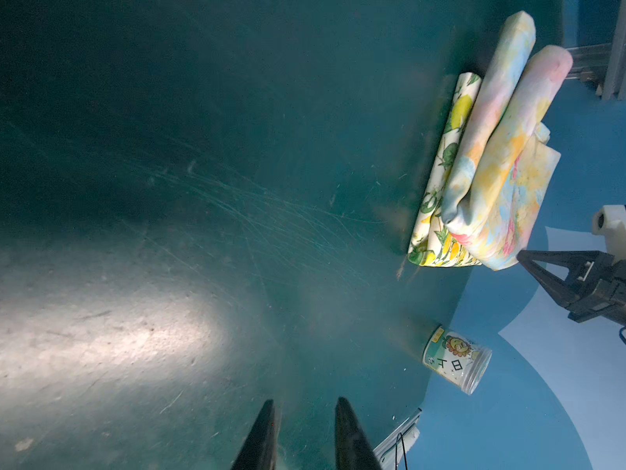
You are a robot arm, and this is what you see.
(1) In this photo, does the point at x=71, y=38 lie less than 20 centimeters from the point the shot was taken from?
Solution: Yep
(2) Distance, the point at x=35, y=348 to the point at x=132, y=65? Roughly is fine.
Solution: 11 centimeters
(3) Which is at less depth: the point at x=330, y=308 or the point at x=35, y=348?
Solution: The point at x=35, y=348
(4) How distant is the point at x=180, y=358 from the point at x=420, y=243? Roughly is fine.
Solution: 24 centimeters
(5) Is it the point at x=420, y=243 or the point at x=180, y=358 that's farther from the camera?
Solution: The point at x=420, y=243
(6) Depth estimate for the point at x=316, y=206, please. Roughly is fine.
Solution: 18 centimeters
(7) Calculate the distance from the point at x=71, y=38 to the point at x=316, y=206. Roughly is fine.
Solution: 13 centimeters
